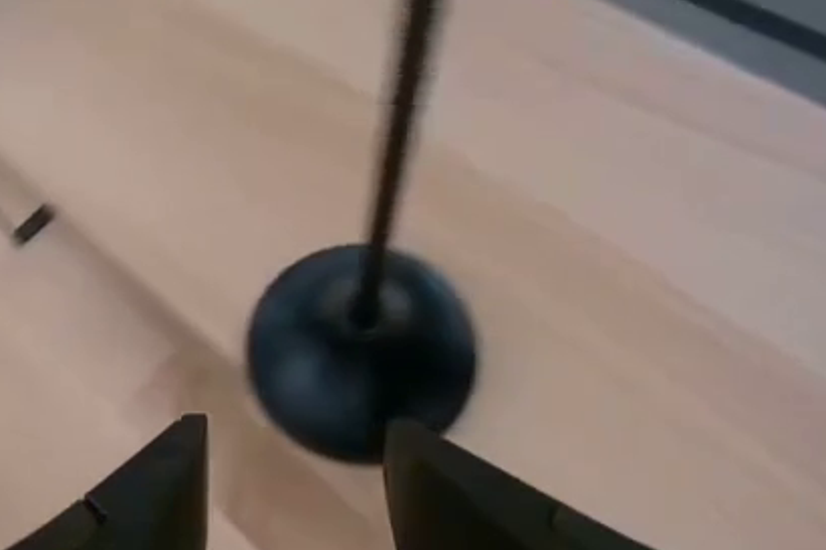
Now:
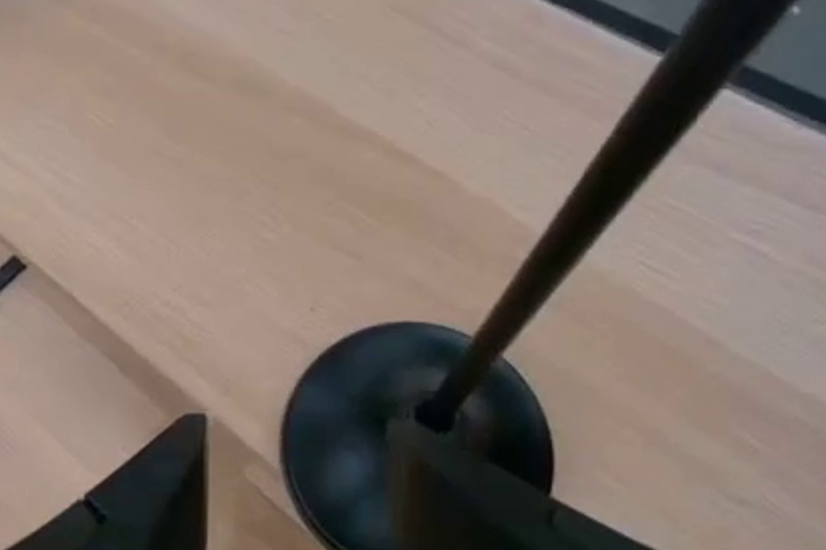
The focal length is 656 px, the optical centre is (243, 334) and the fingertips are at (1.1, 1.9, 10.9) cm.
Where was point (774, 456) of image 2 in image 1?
[679, 362]
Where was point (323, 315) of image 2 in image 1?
[289, 242]
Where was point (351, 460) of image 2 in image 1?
[302, 360]
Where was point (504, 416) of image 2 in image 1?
[434, 323]
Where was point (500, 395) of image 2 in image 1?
[426, 302]
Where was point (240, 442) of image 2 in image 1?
[216, 353]
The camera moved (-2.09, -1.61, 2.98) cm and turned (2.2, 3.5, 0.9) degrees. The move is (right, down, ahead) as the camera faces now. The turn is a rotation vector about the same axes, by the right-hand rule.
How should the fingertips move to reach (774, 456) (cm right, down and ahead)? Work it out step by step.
Match in image 1: (679, 362)
Lens distortion: small
Corrected for the turn = (679, 362) rotated by (-2.2, -3.5, -0.9) degrees = (625, 379)
Shift in x = 625 − 774 = -149 px
Pixels from centre = 625 − 243 = 382 px
Depth = (focal length × move right − pixels from centre × move ahead) ÷ shift = (656 × (-2.09) − 382 × 2.98) ÷ (-149) = (-1371.04 − 1138.36) ÷ (-149) = -2509.4 ÷ (-149) = 16.8 cm
Right of the camera ≈ 13.8 cm
Down from the camera ≈ 3.2 cm
From the fingertips = (right, down, depth) − fingertips = (13.8, 3.2, 16.8) − (1.1, 1.9, 10.9) = (12.7, 1.3, 5.9) cm
Between the fingers? no
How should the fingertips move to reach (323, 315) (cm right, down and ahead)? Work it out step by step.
Match in image 1: (289, 242)
Lens distortion: small
Corrected for the turn = (289, 242) rotated by (-2.2, -3.5, -0.9) degrees = (247, 267)
Shift in x = 247 − 323 = -76 px
Pixels from centre = 247 − 243 = 4 px
Depth = (focal length × move right − pixels from centre × move ahead) ÷ shift = (656 × (-2.09) − 4 × 2.98) ÷ (-76) = (-1371.04 − 11.92) ÷ (-76) = -1382.96 ÷ (-76) = 18.2 cm
Right of the camera = (x − centre x) × depth ÷ focal length = (323 − 243) × 18.2 ÷ 656 = 2.2 cm
Down from the camera = (y − centre y) × depth ÷ focal length = (315 − 334) × 18.2 ÷ 656 = -0.5 cm
From the fingertips = (right, down, depth) − fingertips = (2.2, -0.5, 18.2) − (1.1, 1.9, 10.9) = (1.1, -2.4, 7.3) cm
Between the fingers? no
